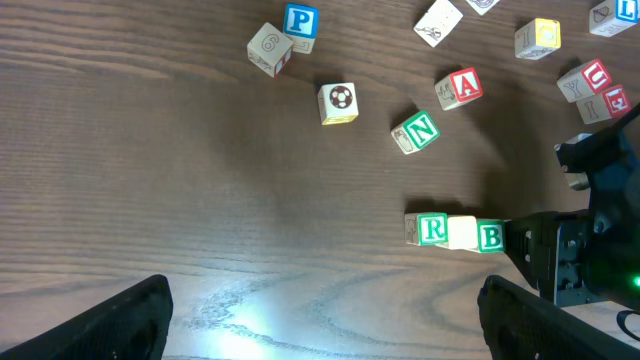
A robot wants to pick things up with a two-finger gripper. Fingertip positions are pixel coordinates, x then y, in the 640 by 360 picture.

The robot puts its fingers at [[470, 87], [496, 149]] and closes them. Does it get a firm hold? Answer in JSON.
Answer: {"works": false, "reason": "finger_hits_object"}

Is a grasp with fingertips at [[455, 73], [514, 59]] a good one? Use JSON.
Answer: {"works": false, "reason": "finger_hits_object"}

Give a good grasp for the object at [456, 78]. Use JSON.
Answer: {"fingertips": [[437, 61], [464, 125]]}

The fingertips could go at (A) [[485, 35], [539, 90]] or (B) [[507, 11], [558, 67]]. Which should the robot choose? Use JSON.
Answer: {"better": "B", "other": "slips"}

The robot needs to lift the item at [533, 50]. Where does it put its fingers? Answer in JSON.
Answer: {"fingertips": [[526, 18], [529, 71]]}

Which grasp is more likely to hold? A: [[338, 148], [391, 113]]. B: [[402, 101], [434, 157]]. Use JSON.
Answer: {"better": "B", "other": "slips"}

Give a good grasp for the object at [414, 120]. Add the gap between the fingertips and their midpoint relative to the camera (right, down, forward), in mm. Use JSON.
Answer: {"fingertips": [[394, 114], [425, 155]], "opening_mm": 53, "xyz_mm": [89, -46, 328]}

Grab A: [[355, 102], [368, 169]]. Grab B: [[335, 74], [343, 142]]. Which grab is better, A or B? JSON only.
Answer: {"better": "B", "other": "finger_hits_object"}

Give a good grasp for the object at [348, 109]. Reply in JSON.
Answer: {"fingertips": [[307, 110], [360, 105]]}

